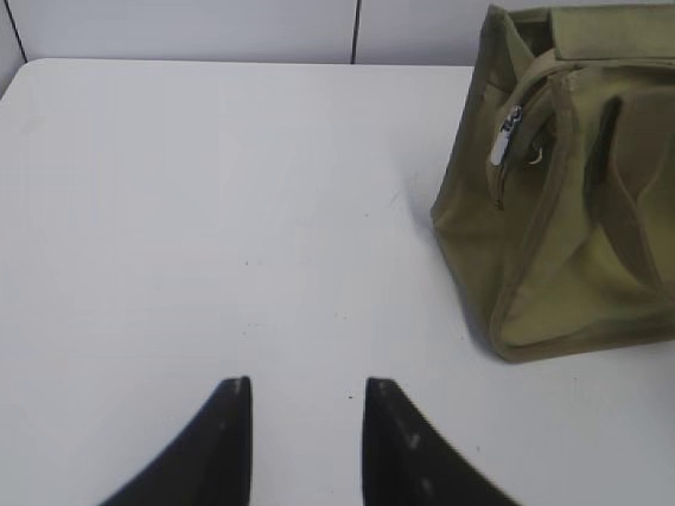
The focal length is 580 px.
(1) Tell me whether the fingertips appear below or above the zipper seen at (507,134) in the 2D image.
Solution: below
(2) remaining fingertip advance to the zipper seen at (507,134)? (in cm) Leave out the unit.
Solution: 27
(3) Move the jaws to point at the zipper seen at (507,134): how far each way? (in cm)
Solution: 13 to the right / 2 up
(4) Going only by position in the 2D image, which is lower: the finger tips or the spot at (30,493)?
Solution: the spot at (30,493)
